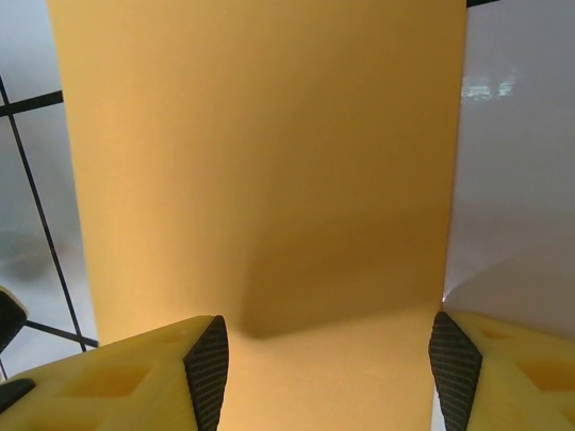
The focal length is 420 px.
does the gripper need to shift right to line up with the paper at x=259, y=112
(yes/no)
no

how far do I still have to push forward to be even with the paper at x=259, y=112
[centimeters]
2.9 cm

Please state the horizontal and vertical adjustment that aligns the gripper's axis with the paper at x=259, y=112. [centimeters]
left 1.7 cm, up 4.2 cm

